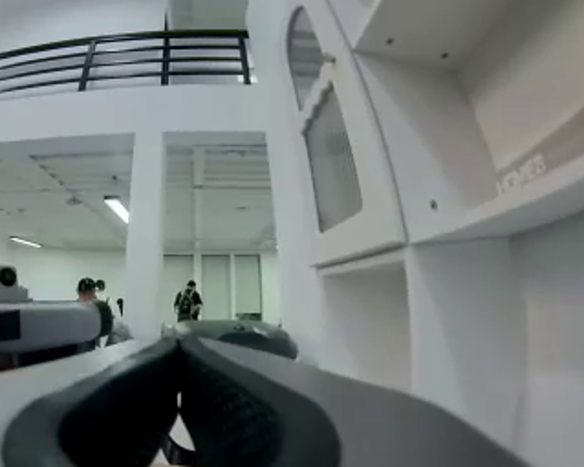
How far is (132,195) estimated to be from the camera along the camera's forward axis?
1583 mm

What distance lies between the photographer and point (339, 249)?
51.9 centimetres

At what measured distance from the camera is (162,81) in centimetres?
209.2

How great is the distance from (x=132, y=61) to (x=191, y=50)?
0.599m

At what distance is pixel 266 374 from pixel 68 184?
3780 millimetres

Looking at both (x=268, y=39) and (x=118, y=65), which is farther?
(x=118, y=65)

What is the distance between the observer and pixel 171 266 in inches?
198.72

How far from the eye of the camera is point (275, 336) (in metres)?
1.031

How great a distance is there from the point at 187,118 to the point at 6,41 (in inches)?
123.47

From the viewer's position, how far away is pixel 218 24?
10.780 feet

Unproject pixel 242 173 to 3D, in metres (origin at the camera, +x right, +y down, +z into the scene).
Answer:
(-0.527, -0.673, 3.030)

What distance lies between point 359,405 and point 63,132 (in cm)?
235.6

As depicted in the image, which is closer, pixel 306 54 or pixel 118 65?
pixel 306 54

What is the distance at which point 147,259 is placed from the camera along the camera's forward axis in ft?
5.032

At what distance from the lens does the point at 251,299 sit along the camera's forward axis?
5.465 metres

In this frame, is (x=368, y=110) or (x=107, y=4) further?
(x=107, y=4)

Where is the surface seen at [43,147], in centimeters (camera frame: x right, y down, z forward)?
(-199.0, -70.1, 155.9)

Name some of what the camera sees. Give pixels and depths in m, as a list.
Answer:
- cabinet door (334, 154): 0.540 m
